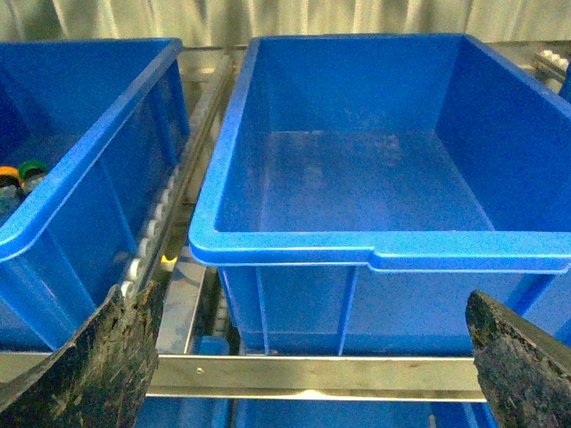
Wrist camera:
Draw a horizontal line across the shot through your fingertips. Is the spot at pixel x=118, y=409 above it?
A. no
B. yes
A
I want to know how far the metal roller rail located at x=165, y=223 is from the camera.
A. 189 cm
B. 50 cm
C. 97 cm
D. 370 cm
B
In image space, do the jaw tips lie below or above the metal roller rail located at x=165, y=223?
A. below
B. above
A
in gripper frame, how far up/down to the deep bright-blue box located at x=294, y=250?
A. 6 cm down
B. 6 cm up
A
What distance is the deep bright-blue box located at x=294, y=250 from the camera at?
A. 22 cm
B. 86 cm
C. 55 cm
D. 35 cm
A
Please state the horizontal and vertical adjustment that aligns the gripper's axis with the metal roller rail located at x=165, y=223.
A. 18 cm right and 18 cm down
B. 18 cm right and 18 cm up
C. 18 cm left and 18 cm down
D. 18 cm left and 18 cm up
C
